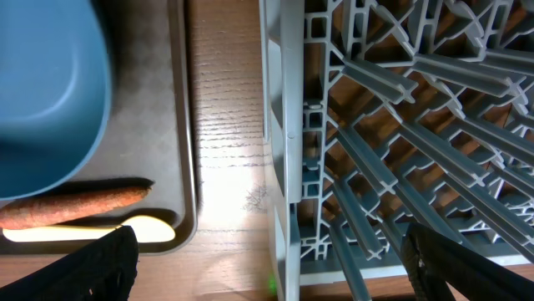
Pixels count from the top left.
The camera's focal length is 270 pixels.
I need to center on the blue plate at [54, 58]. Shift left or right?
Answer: left
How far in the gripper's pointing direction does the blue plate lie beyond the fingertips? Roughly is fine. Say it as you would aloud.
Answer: five inches
